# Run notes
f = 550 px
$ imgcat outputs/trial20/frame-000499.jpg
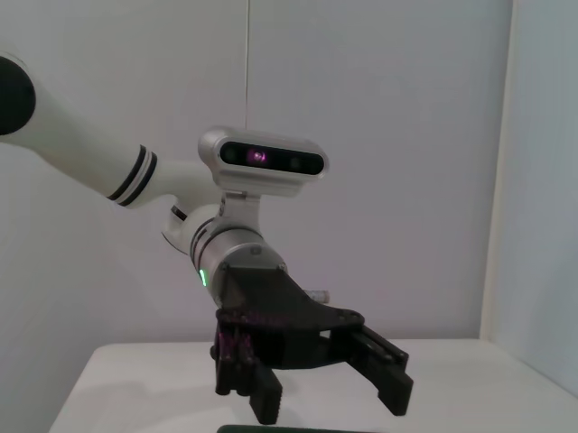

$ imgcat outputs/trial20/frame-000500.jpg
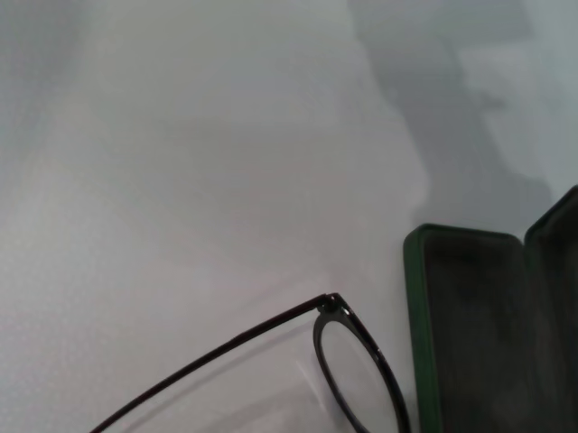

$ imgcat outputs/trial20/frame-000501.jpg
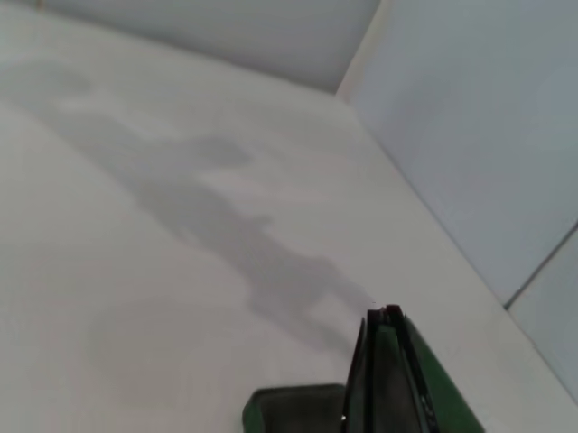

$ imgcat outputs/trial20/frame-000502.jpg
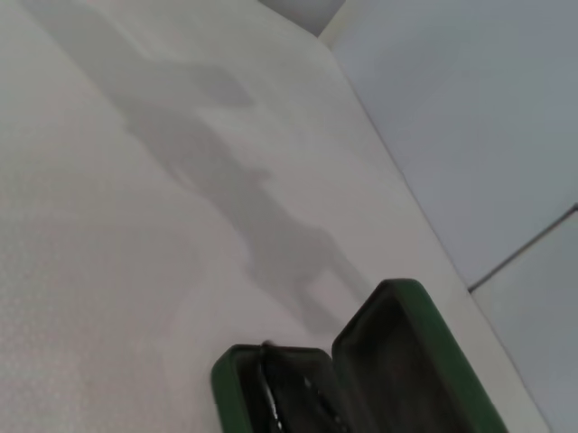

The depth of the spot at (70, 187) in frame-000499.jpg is 29 in.
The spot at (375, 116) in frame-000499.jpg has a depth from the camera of 31 in.
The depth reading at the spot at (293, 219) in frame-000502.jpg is 14 in.
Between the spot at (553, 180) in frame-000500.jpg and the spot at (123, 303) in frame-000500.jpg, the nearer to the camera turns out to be the spot at (123, 303) in frame-000500.jpg.
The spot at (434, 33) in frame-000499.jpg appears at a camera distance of 31 in.
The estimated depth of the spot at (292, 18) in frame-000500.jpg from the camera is 13 in.
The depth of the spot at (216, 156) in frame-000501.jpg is 19 in.
